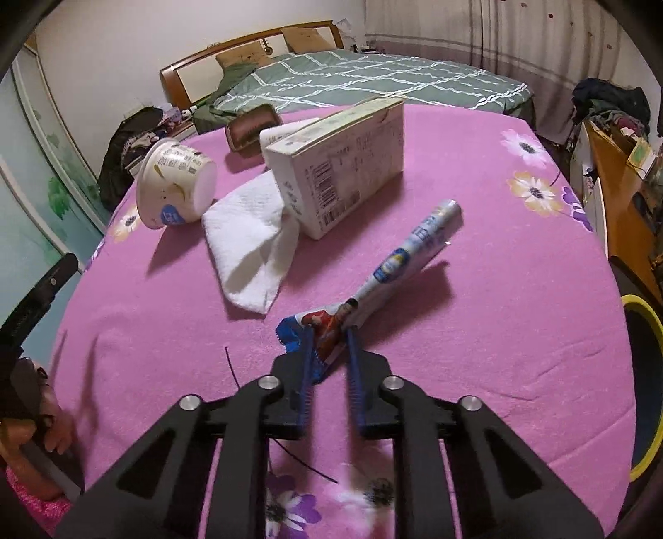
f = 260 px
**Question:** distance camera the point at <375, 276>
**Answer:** About 12.0 cm

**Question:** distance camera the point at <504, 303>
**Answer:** About 13.1 cm

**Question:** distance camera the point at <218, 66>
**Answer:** About 147.1 cm

